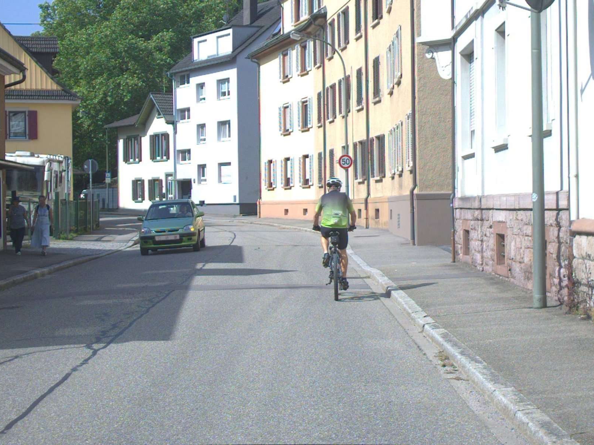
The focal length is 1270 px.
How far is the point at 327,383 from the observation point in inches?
406

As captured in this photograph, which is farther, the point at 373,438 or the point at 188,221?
the point at 188,221

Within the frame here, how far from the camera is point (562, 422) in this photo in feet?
26.4

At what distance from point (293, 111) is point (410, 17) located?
96.6 feet

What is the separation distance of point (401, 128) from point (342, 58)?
13.7 m

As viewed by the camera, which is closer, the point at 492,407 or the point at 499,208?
the point at 492,407

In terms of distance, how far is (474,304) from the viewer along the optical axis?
15.9 m

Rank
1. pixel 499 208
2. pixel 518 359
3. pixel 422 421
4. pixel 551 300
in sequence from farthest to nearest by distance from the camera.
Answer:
pixel 499 208 > pixel 551 300 > pixel 518 359 > pixel 422 421

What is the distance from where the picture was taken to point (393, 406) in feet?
30.5

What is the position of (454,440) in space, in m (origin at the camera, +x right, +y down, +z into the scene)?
(1.00, 1.37, 8.08)

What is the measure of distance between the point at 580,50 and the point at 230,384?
6066 millimetres

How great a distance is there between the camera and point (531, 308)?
1489 centimetres

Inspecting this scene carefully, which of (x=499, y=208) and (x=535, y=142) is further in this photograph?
(x=499, y=208)

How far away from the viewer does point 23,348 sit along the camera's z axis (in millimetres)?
13039

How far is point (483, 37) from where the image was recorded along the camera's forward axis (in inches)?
868

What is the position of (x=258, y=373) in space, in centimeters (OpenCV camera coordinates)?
(-33, 129, 1092)

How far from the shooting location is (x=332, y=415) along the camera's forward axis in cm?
889

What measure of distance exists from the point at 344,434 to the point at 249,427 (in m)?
0.66

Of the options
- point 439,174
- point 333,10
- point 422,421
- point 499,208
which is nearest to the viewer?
point 422,421

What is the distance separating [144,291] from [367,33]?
32.3 meters

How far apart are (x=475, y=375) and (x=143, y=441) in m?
3.71

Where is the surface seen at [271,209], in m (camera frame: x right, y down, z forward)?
(-1.45, -0.74, 73.04)

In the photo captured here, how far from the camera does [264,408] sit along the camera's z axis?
29.7 feet
